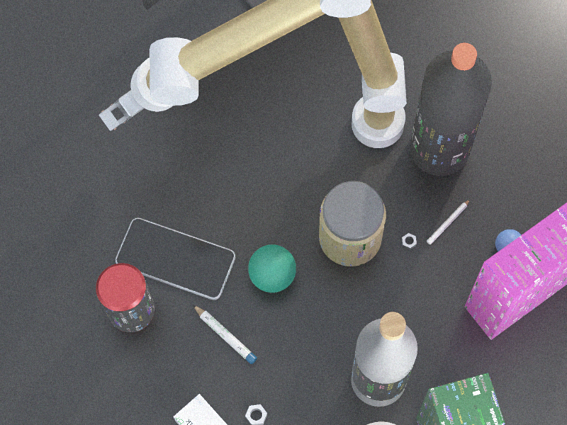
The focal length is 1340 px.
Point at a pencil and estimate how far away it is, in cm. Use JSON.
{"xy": [447, 222], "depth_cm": 190.4}
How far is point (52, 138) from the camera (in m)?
1.962
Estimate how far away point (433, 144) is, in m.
1.837
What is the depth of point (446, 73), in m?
1.688
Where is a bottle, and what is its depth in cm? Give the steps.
Location: (449, 110)
Edge pixels: (419, 99), (480, 118)
Size in the image = √((480 - 419)² + (118 - 99)²) = 64 px
Real size ≈ 8.5 cm
Depth = focal length × real size / size in the image = 1340 × 8.5 / 64 = 178.0 cm
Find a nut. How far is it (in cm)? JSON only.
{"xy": [412, 238], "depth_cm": 189.8}
